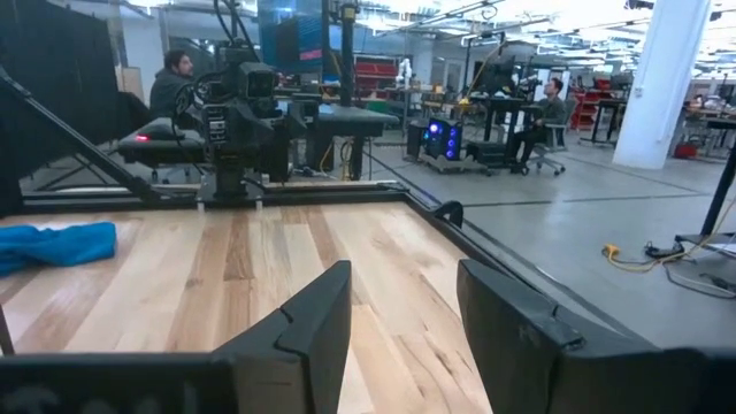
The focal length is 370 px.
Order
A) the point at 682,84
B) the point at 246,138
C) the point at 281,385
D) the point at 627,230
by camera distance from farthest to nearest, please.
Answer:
the point at 682,84
the point at 627,230
the point at 246,138
the point at 281,385

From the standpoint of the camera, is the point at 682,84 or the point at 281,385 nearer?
the point at 281,385

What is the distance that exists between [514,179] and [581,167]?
1541 mm

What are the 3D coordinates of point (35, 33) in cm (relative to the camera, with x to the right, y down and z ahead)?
(-297.9, -155.0, 328.2)

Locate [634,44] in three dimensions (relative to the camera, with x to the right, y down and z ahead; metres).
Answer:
(4.232, -2.623, 5.888)

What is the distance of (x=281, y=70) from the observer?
3.834 feet

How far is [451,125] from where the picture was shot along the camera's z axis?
198.79 inches

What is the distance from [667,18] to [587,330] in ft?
21.019

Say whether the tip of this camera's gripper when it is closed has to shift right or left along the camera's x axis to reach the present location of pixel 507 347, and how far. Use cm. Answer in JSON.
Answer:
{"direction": "right", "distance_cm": 2.0}

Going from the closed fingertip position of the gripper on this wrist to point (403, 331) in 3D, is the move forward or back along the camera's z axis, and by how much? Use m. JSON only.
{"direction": "forward", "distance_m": 0.291}

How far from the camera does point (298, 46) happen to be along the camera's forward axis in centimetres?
107.1

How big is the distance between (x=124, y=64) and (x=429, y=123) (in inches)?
166.49

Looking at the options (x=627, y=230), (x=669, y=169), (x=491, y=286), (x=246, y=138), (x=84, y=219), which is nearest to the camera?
(x=491, y=286)

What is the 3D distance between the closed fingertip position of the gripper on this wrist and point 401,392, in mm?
254

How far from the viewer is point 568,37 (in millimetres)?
5854

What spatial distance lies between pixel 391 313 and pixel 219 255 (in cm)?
27.3

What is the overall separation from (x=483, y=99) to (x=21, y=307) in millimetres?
5173

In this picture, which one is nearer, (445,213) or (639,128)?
(445,213)

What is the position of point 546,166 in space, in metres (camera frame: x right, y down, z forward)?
(2.777, -0.658, 5.812)

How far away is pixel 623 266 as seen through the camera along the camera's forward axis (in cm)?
277.4

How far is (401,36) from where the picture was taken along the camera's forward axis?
569.8cm

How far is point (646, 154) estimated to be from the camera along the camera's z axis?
5.136 m

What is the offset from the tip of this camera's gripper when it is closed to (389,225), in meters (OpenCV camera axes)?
(0.026, 0.015, 0.586)

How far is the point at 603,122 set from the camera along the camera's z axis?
261.32 inches

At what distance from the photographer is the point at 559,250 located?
2.998 metres

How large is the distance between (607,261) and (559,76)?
4.321m

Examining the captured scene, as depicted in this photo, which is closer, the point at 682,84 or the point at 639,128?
the point at 682,84
